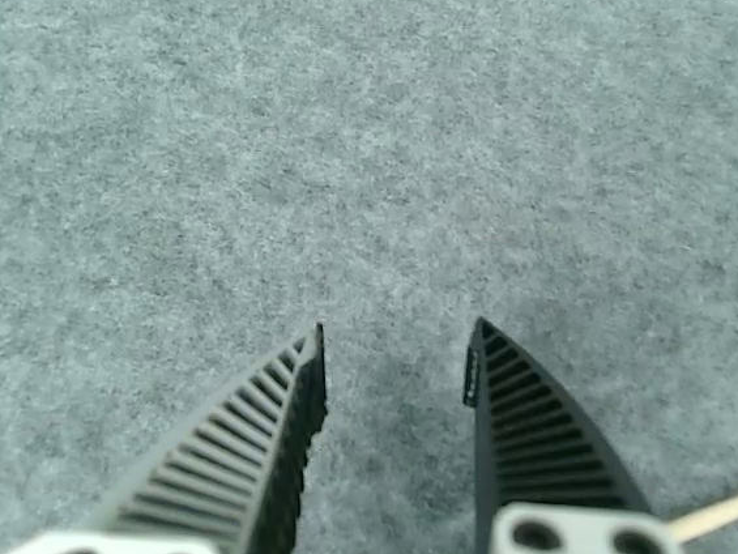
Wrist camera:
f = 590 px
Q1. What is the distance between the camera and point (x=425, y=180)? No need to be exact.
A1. Estimated at 19 cm.

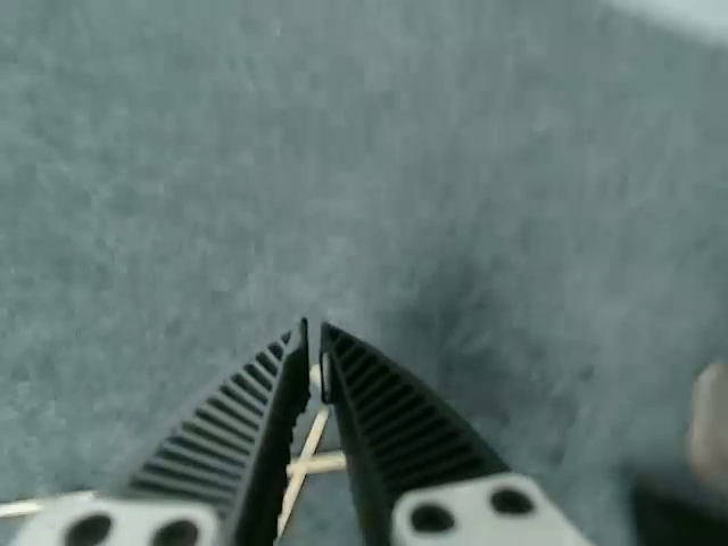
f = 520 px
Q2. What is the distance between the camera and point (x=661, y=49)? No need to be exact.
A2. Estimated at 29 cm.

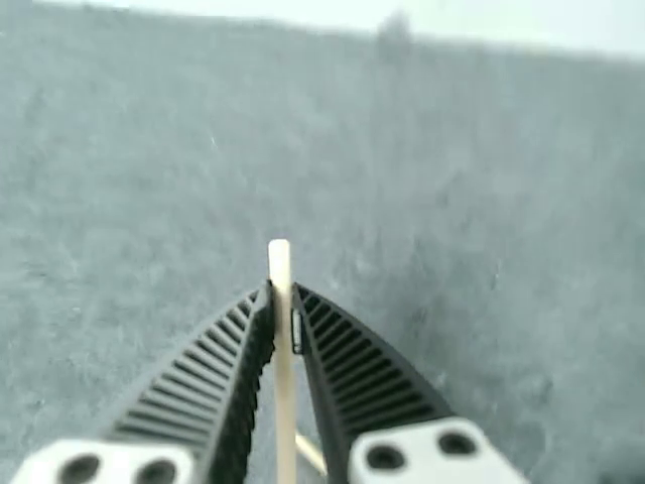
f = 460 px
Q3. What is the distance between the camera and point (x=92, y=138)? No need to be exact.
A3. Estimated at 33 cm.

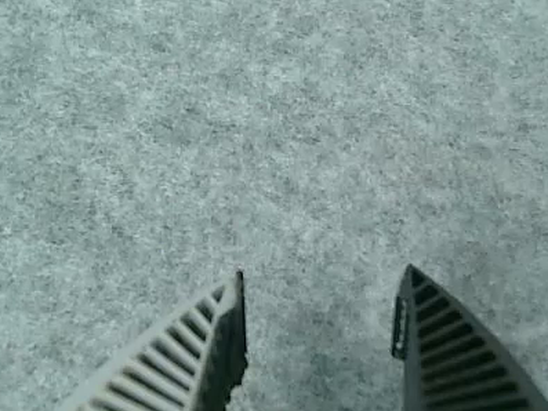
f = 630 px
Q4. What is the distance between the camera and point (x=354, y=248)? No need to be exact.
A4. Estimated at 18 cm.

